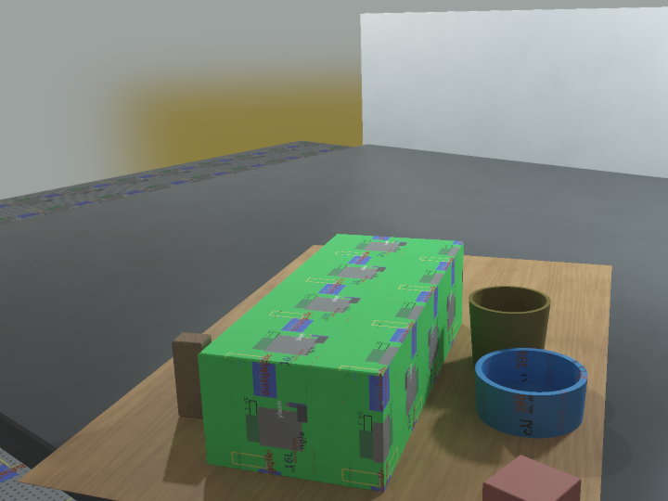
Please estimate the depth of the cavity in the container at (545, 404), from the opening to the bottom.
around 1 in
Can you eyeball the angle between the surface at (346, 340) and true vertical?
around 90°
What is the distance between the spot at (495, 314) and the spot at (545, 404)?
around 3 in
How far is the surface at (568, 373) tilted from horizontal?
around 87°
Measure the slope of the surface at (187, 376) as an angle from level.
around 90°
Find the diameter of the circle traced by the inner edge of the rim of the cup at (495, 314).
around 2 in
